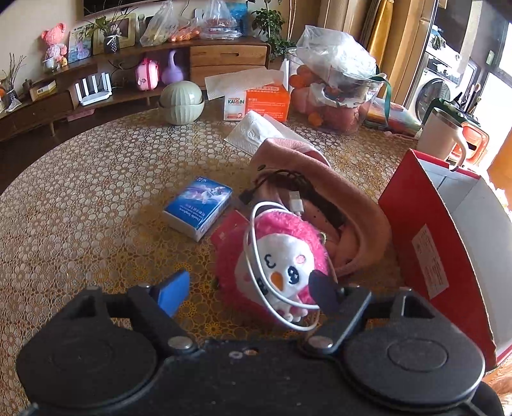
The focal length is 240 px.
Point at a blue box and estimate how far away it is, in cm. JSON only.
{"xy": [198, 206], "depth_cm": 26.0}
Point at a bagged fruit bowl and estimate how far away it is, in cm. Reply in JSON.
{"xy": [336, 93], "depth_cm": 40.9}
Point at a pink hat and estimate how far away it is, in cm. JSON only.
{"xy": [352, 205], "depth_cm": 23.6}
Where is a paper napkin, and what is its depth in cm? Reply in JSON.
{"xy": [256, 134], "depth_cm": 38.8}
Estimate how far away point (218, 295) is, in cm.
22.5
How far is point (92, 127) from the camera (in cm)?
124.9
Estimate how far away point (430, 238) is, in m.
0.204
